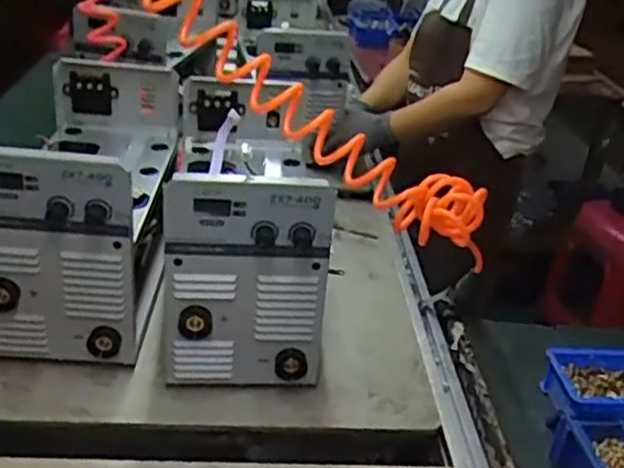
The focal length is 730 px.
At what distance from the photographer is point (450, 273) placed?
1240 mm

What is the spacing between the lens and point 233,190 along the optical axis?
768 mm

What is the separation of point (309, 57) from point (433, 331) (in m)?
0.653

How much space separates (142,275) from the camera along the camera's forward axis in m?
1.018

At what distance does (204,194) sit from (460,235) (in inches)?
11.89

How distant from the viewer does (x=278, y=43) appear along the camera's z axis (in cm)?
145.3

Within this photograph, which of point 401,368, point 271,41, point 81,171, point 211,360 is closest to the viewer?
point 81,171

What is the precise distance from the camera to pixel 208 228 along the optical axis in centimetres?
78.5

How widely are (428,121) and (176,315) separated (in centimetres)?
78.3

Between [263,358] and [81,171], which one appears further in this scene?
[263,358]

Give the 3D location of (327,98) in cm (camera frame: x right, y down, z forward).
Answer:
(3.2, -28.0, 150.9)

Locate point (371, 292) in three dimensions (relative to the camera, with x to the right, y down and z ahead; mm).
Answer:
(93, 91, 1146)

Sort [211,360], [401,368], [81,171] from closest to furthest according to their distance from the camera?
[81,171] → [211,360] → [401,368]

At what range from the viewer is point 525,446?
0.848m

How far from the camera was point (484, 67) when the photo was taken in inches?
54.45

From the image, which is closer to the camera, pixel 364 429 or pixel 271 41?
pixel 364 429

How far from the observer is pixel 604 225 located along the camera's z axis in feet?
7.152

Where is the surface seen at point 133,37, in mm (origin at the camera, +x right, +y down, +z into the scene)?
(-347, -381, 1431)

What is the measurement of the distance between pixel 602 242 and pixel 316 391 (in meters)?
1.498

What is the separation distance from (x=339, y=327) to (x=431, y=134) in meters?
0.630

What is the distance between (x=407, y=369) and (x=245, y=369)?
0.774ft

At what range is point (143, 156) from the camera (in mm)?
1119

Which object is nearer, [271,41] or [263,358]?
[263,358]
